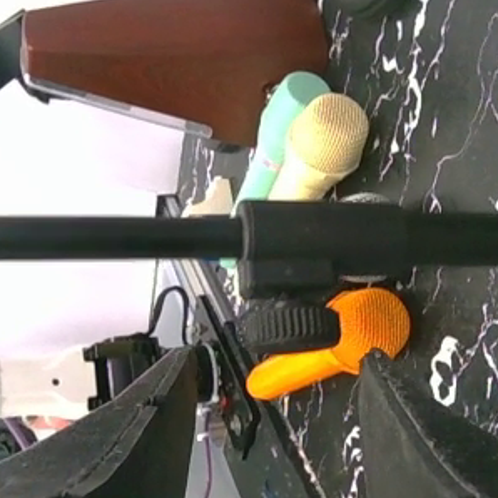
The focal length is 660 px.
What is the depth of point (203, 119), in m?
0.486
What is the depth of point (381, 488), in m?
0.110
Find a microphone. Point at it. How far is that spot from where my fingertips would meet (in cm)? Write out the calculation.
Where the fingertips would meet: pixel (276, 361), depth ~ 14.9 cm
Microphone: pixel (328, 132), depth ~ 39.2 cm
Ahead = object depth - fingertip depth = 39.2 - 14.9 = 24.3 cm
Right of the fingertips ~ 2.8 cm
Down from the fingertips ~ -10.4 cm
Straight-line distance = sqrt(ahead**2 + right**2 + down**2) = sqrt(24.3**2 + 2.8**2 + (-10.4)**2) = 26.6 cm
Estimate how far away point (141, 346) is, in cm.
65.4
